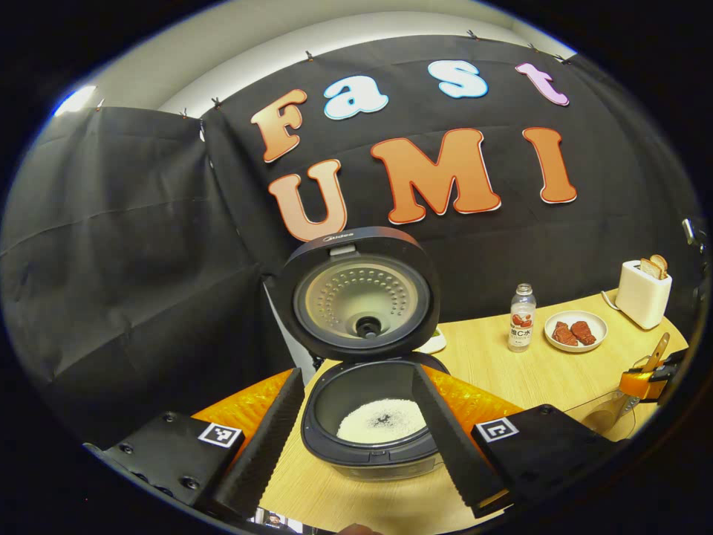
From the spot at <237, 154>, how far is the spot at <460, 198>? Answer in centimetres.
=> 94.6
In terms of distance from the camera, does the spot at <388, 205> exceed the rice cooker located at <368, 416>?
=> yes
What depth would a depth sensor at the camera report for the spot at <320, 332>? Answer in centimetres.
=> 37.7
